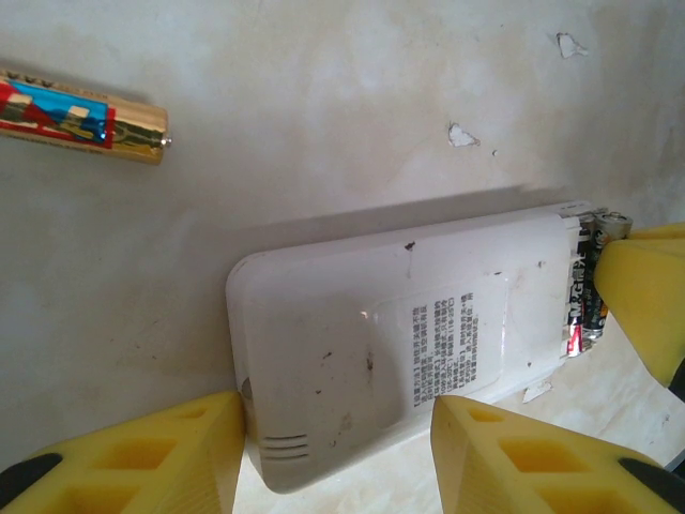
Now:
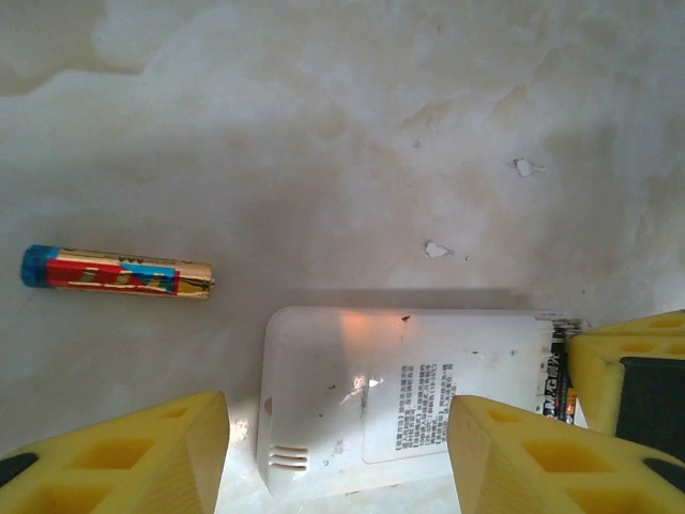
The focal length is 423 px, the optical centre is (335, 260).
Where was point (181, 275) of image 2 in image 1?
[117, 118]
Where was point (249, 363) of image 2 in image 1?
[220, 265]
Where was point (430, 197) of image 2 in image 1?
[460, 65]
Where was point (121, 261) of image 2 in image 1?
[12, 79]
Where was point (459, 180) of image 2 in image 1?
[495, 48]
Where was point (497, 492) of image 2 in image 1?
on the gripper
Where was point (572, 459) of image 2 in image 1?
on the gripper
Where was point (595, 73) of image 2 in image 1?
out of view
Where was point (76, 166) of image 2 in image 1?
out of view
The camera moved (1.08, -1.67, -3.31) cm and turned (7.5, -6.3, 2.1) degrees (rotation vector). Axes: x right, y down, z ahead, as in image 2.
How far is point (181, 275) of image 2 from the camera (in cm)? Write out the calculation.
Match in image 1: (117, 118)
Lens distortion: small
Without the rotation = (117, 118) rotated by (-7.5, 6.3, -2.1) degrees = (175, 189)
Disparity in y = 189 - 275 = -86 px
Pixels from centre = 189 - 260 = -71 px
Depth = (focal length * move down - pixels from centre * move ahead) / disparity = (423 * (-1.67) - (-71) * (-3.31)) / (-86) = (-706.41 - 235.01) / (-86) = -941.42 / (-86) = 10.9 cm
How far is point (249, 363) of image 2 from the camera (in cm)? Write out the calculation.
Match in image 1: (220, 265)
Lens distortion: small
Without the rotation = (220, 265) rotated by (-7.5, 6.3, -2.1) degrees = (269, 323)
Disparity in y = 323 - 363 = -40 px
Pixels from centre = 323 - 260 = 63 px
Depth = (focal length * move down - pixels from centre * move ahead) / disparity = (423 * (-1.67) - 63 * (-3.31)) / (-40) = (-706.41 - (-208.53)) / (-40) = -497.88 / (-40) = 12.4 cm
